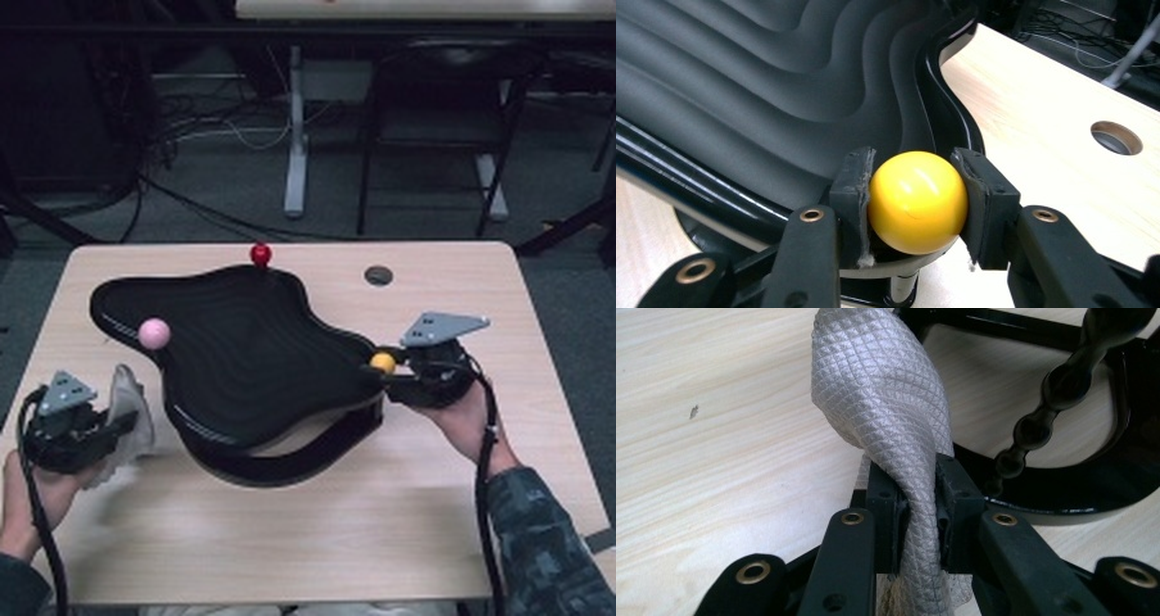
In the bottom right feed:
Operator: Is the spot at <1056, 549> nearer the camera than the grey quilted cloth at <889, 416>, or is it the reverse? Reply in plain English.
Robot: That would be the grey quilted cloth at <889, 416>.
Operator: What's the depth of the spot at <1086, 498> in this frame? Answer in millimeters. Reply in plain English.
Robot: The spot at <1086, 498> sits about 180 mm away.
Operator: Which is nearest the camera out of the spot at <788, 321> and the spot at <1031, 374>? Reply in plain English.
Robot: Closer: the spot at <1031, 374>
Operator: Range to the spot at <719, 321>? Answer in millimeters. Reply in plain English.
Robot: 311 mm or so.
Operator: Which one is closer to the lens, the spot at <634, 420> or the spot at <689, 524>, in this image? Reply in plain English.
Robot: The spot at <689, 524> sits closer.
Operator: Please give distance of the grey quilted cloth at <889, 416> from the spot at <1031, 374>. Answer in millimeters. Reply in plain English.
Robot: 239 mm
